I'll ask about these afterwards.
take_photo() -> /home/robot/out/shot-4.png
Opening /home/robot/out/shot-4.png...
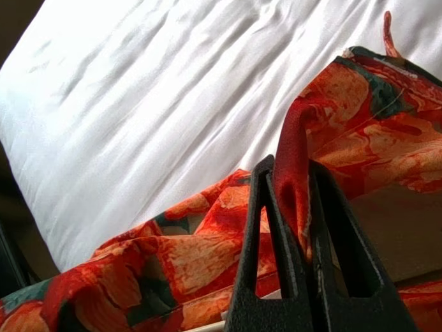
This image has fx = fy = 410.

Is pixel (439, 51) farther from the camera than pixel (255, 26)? No
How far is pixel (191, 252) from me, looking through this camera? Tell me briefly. 18.0 centimeters or so.
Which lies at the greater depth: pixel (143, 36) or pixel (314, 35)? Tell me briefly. Pixel (143, 36).
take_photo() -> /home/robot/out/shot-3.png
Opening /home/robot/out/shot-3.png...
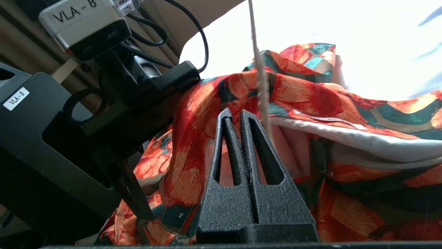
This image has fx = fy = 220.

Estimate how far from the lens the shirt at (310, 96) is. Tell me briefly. Close to 21.5 centimeters.
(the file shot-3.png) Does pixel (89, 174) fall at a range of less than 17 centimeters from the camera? No
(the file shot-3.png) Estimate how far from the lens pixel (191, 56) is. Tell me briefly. It's about 70.1 centimeters away.
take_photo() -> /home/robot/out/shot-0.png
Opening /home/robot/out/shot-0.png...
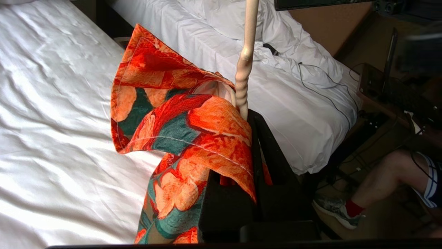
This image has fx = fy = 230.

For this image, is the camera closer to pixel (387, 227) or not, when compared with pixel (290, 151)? No
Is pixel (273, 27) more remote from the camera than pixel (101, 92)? Yes
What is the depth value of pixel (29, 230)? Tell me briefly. Close to 33.5 centimeters.
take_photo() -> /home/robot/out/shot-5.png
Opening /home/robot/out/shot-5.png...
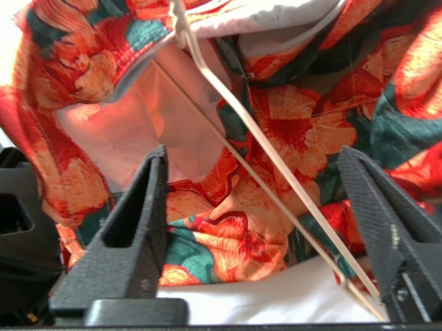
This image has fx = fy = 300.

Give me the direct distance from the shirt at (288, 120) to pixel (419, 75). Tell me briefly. Just about 9.0 centimeters.
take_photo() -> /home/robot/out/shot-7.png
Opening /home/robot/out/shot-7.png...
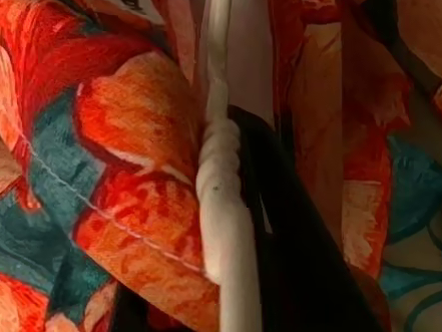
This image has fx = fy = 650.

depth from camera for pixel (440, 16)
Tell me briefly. 25.9 centimeters.
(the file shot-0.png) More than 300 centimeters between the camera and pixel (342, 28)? No
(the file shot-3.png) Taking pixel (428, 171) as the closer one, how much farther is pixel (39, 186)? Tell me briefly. Around 13.9 centimeters, I think.
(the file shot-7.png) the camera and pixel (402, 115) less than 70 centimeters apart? Yes
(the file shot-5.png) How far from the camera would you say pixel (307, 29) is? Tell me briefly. Its depth is about 18.0 centimeters.
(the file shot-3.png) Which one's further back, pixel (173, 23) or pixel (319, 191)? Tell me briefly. My answer is pixel (173, 23).
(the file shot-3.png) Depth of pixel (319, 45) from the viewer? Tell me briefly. Roughly 35.3 centimeters from the viewpoint.
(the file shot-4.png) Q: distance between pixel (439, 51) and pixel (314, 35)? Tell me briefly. Around 13.0 centimeters.
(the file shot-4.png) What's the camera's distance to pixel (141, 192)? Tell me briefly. I'd estimate 49.3 centimeters.
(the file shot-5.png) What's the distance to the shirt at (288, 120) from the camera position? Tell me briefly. That's 22.6 centimeters.
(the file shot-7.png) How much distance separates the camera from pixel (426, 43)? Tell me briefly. 26.4 centimeters, roughly.
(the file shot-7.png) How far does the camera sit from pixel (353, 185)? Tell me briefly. 28.9 centimeters from the camera.
